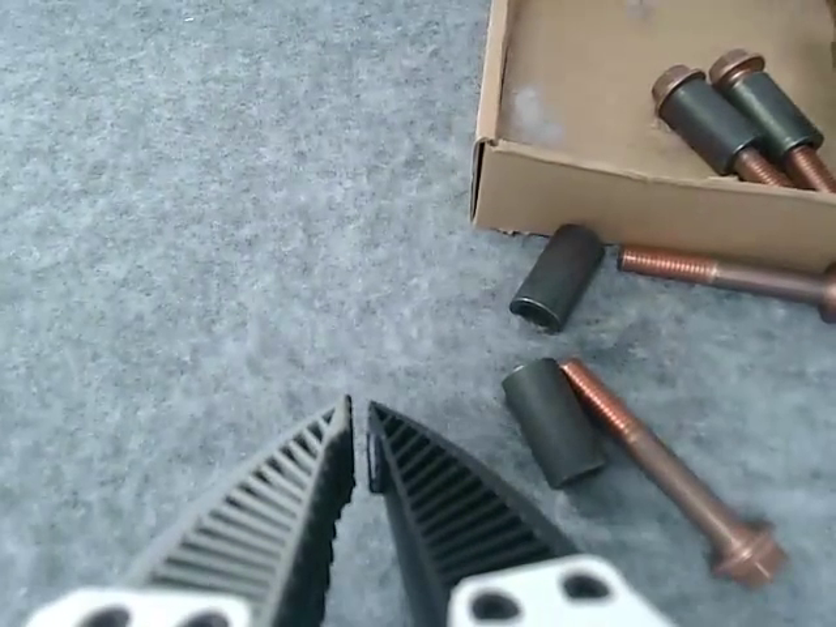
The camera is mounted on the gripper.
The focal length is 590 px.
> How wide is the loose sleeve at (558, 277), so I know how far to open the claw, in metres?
The true width of the loose sleeve at (558, 277) is 0.017 metres.
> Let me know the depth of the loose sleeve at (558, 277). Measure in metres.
The range from the camera to the loose sleeve at (558, 277) is 0.176 metres.
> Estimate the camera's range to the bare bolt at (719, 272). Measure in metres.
Seen from the camera, the bare bolt at (719, 272) lies at a depth of 0.184 metres.
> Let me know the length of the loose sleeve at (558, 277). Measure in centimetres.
End to end, the loose sleeve at (558, 277) spans about 3.5 centimetres.
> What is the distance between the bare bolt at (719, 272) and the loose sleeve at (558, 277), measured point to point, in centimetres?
Measured in 3D, the distance from the bare bolt at (719, 272) to the loose sleeve at (558, 277) is 5.2 centimetres.
